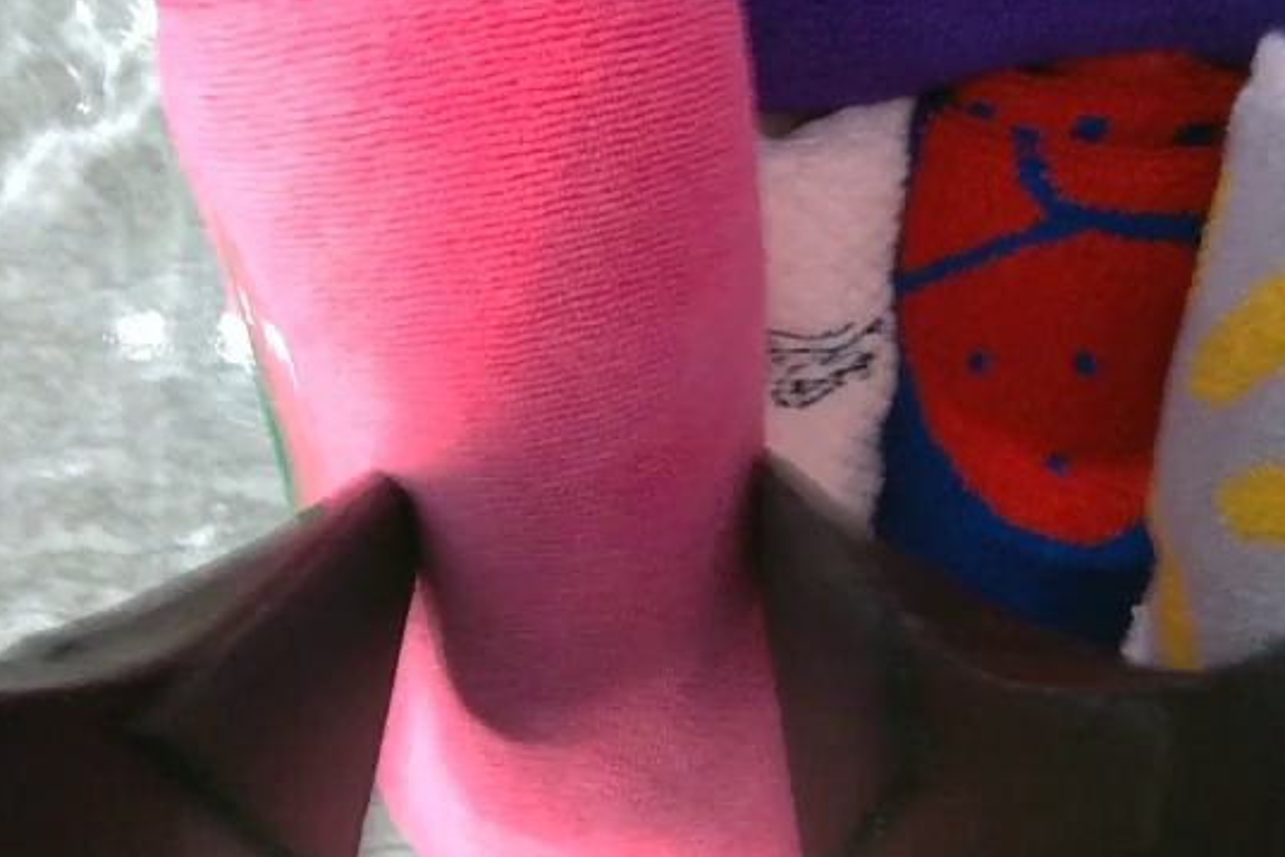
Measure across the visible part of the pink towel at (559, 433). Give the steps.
Physical size ≈ 6.8 cm
Opposite edges: (294, 453), (761, 419)
Size in pixels = √((761 - 294)² + (453 - 419)²) = 468 px
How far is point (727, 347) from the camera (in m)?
0.124
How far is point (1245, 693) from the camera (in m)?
0.037
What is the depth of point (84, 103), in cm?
24.4
